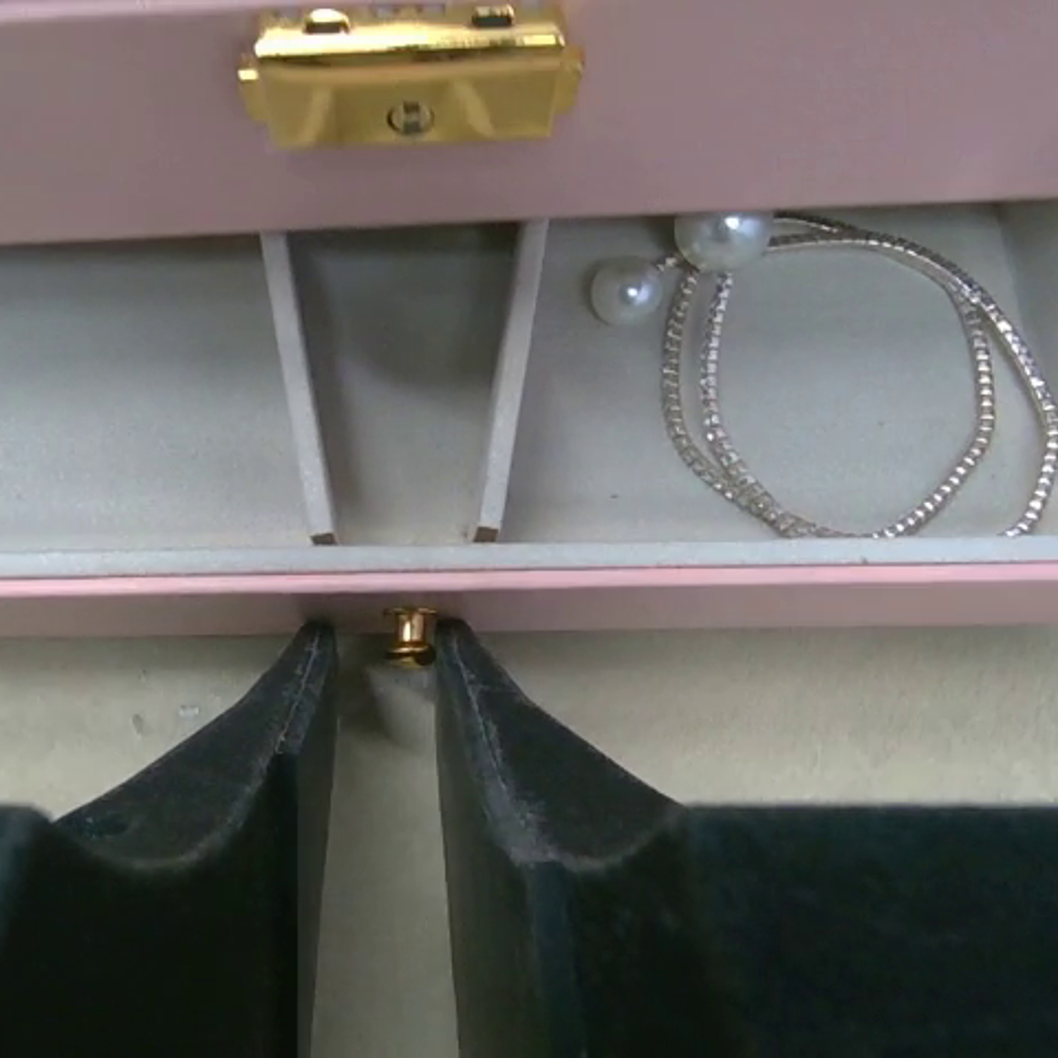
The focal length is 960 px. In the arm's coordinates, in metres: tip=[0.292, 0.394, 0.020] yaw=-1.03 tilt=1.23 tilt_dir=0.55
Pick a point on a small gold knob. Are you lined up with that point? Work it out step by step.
Small gold knob: pixel (411, 651)
Going straight down, the gripper lands at: (382, 642)
Error right in the picture ~ 0.005 m
Error up in the picture ~ -0.003 m
Picture right, in the arm's axes = (cos(yaw), sin(yaw)) = (cos(-1.03), sin(-1.03)) = (0.515, -0.857)
Picture up, in the arm's axes = (-sin(yaw), cos(yaw)) = (0.857, 0.515)
Move = error right * picture right + error up * picture up = 0.005 * (0.515, -0.857) + (-0.003) * (0.857, 0.515) = (0.000, -0.006) m
New position = tip + move = (0.292, 0.394) + (0.000, -0.006) = (0.292, 0.388) m
Distance to move = sqrt(0.000**2 + (-0.006)**2) = 0.006 m
Lined up (within 0.02 m)? 0.006 < 0.02, so yes
